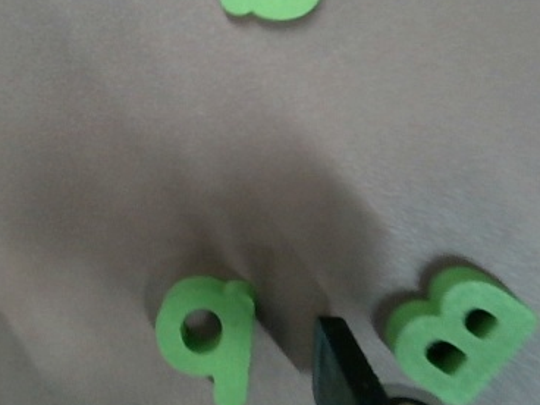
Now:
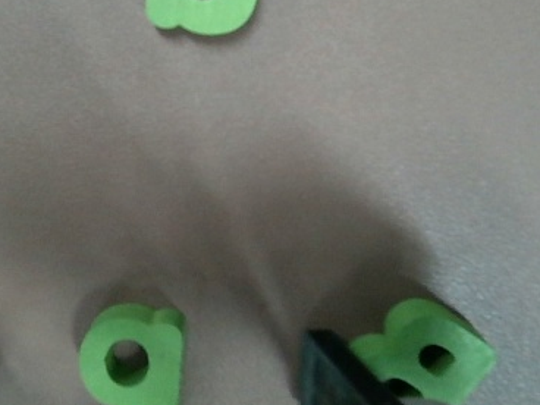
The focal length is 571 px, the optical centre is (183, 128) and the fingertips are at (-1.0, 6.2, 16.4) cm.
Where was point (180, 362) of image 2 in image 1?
[252, 330]
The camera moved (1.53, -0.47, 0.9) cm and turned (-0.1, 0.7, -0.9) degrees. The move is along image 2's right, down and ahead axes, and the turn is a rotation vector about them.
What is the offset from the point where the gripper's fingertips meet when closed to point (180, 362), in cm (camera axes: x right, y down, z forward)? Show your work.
In image 1: (252, 330)
Lens distortion: small
Corrected for the turn = (252, 330) rotated by (0.1, -0.7, 0.9) degrees = (242, 330)
Parallax in x = 242 − 180 = 62 px
Pixels from centre = 242 − 183 = 59 px
Depth = (focal length × move right − pixels from centre × move ahead) / parallax = (571 × 1.53 − 59 × 0.9) / 62 = (873.63 − 53.1) / 62 = 820.53 / 62 = 13.2 cm
Right of the camera = (x − centre x) × depth / focal length = (180 − 183) × 13.2 / 571 = -0.1 cm
Down from the camera = (y − centre y) × depth / focal length = (362 − 128) × 13.2 / 571 = 5.4 cm
From the fingertips = (right, down, depth) − fingertips = (-0.1, 5.4, 13.2) − (-1.0, 6.2, 16.4) = (0.9, -0.8, -3.2) cm
Between the fingers? maybe
